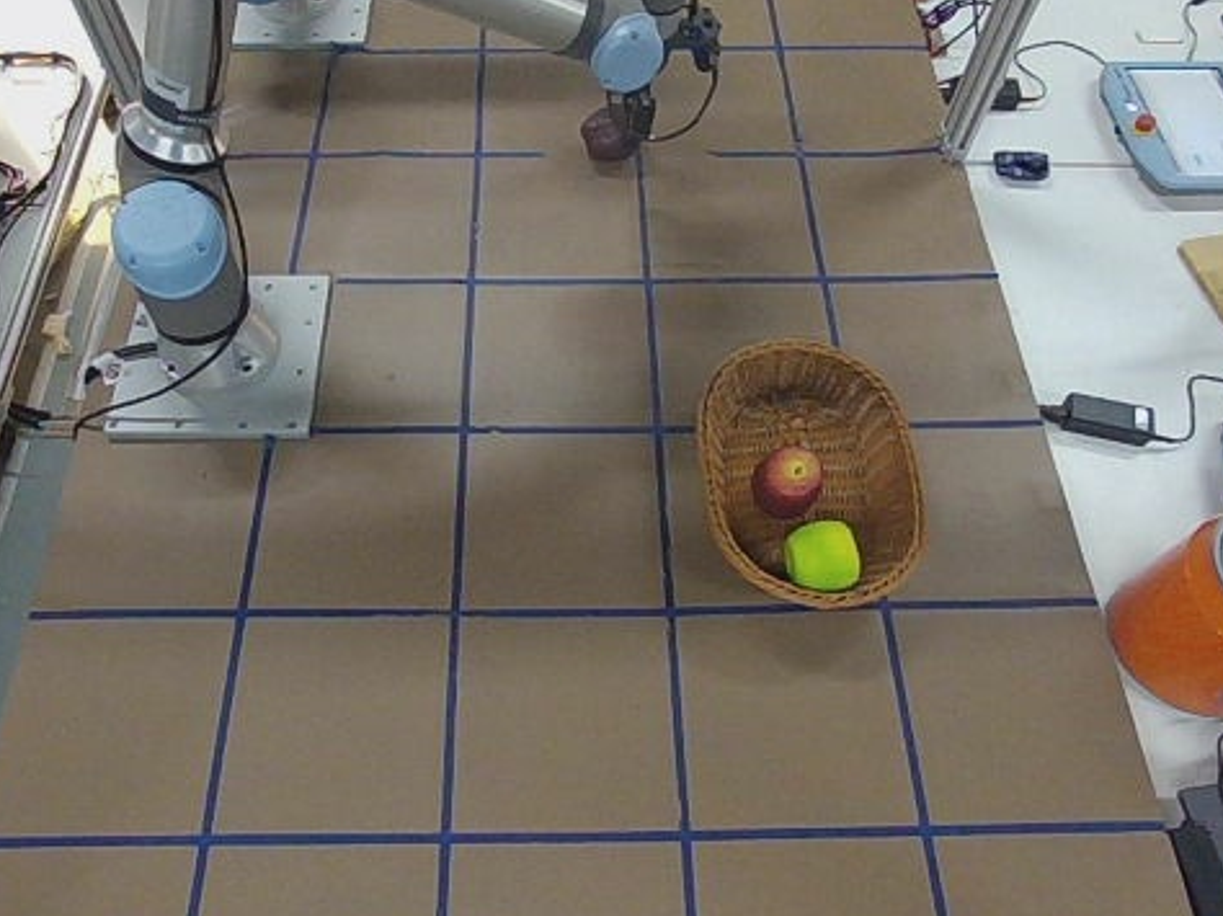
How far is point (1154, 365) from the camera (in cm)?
131.7
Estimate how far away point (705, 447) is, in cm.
109.5
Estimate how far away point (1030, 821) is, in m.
0.95
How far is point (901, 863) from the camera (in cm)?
93.0
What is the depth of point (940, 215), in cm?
135.6
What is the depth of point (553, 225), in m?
1.35
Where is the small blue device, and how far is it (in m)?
(1007, 163), 1.494 m
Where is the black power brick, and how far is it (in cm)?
(1079, 411), 126.1 cm
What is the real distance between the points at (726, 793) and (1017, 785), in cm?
29.6
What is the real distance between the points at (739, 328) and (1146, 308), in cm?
61.8
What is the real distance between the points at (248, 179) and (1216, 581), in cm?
130.9
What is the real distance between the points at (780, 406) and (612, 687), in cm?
41.3
